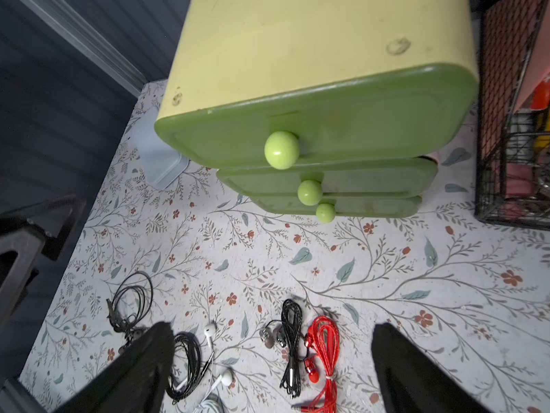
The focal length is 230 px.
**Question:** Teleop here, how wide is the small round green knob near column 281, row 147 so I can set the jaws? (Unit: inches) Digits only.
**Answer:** 0.9

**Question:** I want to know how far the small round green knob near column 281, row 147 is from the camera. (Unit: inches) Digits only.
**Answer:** 5.8

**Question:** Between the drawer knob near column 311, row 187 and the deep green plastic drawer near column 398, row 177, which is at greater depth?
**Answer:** drawer knob

